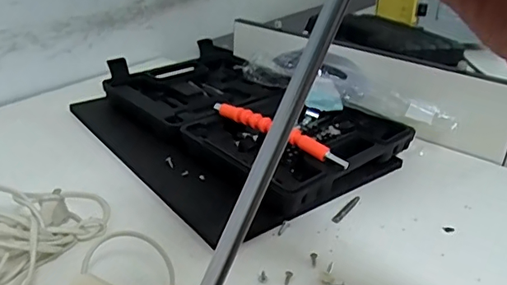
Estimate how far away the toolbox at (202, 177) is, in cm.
57.5
